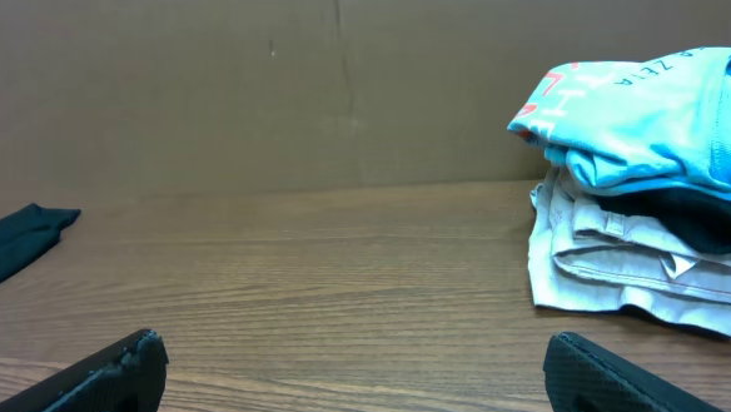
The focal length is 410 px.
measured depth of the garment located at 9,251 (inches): 22
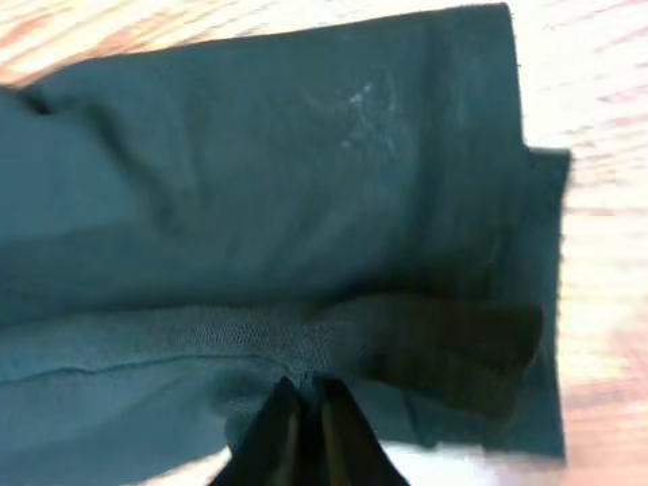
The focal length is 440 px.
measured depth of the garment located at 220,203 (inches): 7
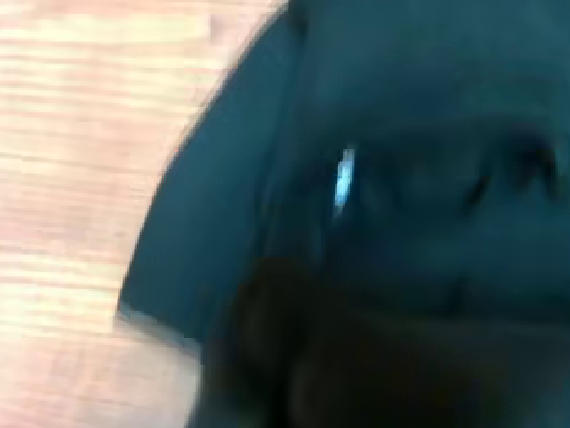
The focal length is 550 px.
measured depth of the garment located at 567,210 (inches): 9
